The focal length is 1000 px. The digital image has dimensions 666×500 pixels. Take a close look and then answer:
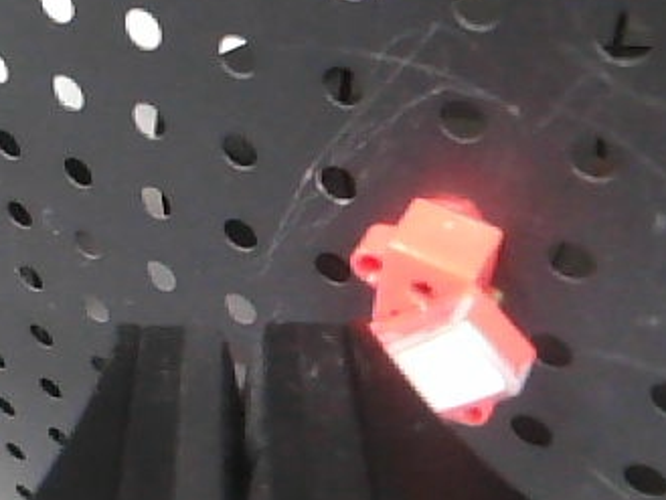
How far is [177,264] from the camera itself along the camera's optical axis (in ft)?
0.59

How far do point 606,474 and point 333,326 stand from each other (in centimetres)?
8.1

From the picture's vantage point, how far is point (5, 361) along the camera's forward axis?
0.23 metres

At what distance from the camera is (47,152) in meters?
0.18

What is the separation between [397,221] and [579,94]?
36 millimetres

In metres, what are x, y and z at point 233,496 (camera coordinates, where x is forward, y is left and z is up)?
(0.082, 0.008, -0.019)

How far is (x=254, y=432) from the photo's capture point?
89 millimetres

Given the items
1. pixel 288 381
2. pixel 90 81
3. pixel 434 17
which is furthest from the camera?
pixel 90 81

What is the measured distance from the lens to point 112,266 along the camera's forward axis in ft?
0.62

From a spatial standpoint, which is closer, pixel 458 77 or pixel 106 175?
pixel 458 77

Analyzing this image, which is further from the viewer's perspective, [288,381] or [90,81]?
[90,81]

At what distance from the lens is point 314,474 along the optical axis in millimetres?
81

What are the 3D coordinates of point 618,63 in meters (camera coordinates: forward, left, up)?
(0.127, -0.035, 0.023)

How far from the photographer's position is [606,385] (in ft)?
0.51

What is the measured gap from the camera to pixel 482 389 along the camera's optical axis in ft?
0.48

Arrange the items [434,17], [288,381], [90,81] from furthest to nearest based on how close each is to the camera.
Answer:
1. [90,81]
2. [434,17]
3. [288,381]

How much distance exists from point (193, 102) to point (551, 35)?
0.190ft

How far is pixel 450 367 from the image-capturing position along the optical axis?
0.15m

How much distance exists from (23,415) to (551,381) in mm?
131

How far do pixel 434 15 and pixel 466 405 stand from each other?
5.8 centimetres

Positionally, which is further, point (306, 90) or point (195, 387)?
point (306, 90)

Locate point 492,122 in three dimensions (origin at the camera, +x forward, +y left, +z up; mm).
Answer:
(139, -22, 18)

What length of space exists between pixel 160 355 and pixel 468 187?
0.06 metres
